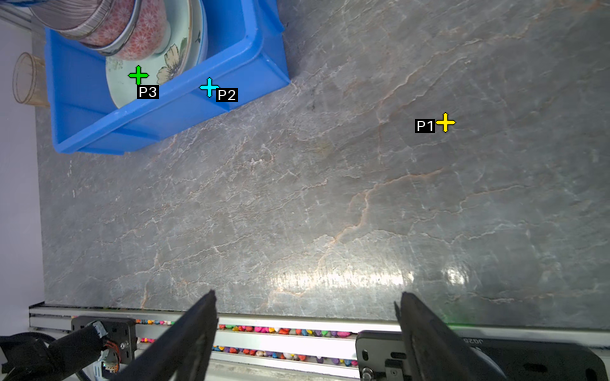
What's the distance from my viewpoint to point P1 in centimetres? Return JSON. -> {"answer_cm": 21.7}
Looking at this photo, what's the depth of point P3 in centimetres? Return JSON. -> {"answer_cm": 34.0}
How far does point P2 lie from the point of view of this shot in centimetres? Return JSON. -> {"answer_cm": 24.0}
